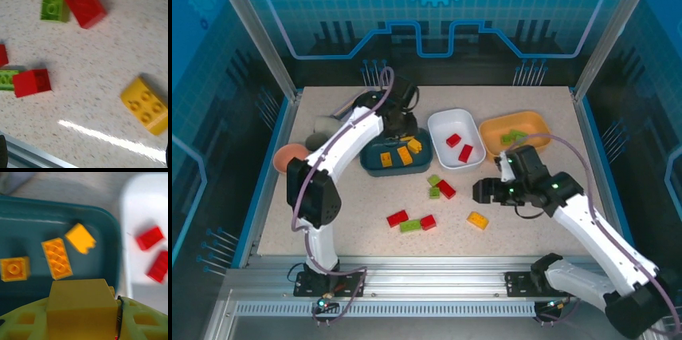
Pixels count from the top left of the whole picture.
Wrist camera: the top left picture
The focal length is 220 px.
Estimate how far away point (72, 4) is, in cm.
26.4
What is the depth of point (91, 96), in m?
0.279
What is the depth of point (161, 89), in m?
0.241
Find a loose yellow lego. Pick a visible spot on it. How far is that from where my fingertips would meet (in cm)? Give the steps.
Where the fingertips would meet: pixel (86, 147), depth ≈ 9.3 cm
Loose yellow lego: pixel (149, 104), depth ≈ 22.7 cm
Forward = object depth - fingertip depth = 22.7 - 9.3 = 13.4 cm
Right of the fingertips ≈ 6.8 cm
Down from the fingertips ≈ 0.6 cm
Total distance = √(forward² + right² + down²) = √(13.4² + 6.8² + 0.6²) = 15.0 cm
